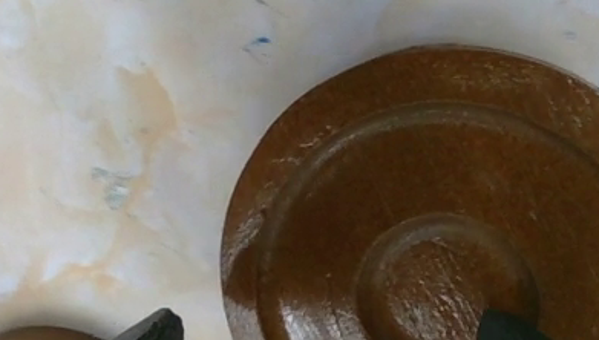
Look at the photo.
The distance of the glossy brown round saucer near 469,273 from point 517,236 is about 1.3 cm.
The Euclidean distance from point 199,2 to point 104,94 measures 3.6 cm.
The camera sees point 199,2 at a depth of 16.1 cm.
The distance between the lens and the glossy brown round saucer near 469,273 is 14.1 cm.
